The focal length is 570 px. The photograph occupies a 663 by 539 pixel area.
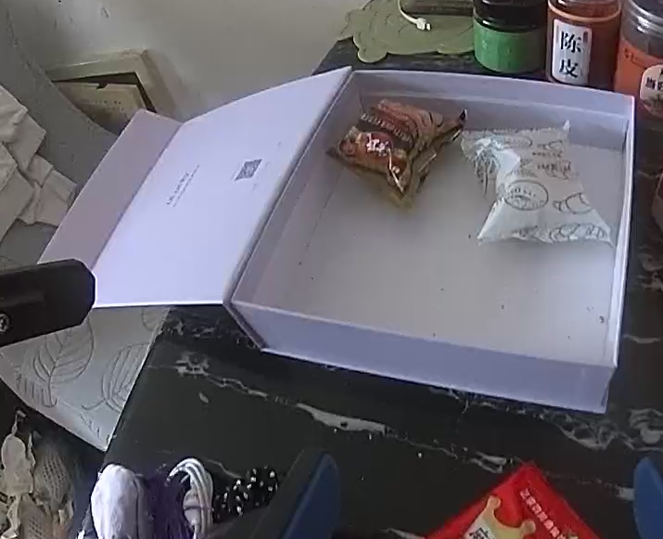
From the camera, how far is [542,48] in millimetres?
441

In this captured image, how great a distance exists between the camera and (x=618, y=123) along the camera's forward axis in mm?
371

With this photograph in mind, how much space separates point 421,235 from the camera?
0.39m

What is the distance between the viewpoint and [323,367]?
13.95 inches

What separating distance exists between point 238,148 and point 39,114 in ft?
1.90

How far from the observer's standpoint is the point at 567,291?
335mm

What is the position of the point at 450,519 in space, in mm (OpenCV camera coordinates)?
(58, 133, 277)

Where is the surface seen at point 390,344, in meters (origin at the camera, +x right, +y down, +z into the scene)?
(0.031, 0.040, 0.303)

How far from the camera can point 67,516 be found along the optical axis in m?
0.81

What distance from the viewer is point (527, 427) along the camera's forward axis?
29.9 cm

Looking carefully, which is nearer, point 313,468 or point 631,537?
point 313,468

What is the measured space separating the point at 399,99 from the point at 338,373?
0.22m

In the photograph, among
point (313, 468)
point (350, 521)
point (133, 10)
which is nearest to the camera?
point (313, 468)

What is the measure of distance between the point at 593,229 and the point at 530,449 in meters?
0.15

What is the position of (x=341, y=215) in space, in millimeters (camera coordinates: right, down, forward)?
(7, -39, 418)

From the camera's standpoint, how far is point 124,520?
0.943ft

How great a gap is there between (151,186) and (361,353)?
0.30m

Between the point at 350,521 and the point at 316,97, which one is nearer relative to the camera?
the point at 350,521

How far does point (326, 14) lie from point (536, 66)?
1.062ft

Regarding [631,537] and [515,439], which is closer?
[631,537]

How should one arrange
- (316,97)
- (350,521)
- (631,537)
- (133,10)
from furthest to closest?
(133,10) → (316,97) → (350,521) → (631,537)

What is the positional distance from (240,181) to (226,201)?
1.9 centimetres

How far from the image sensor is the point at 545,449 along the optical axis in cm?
28.8
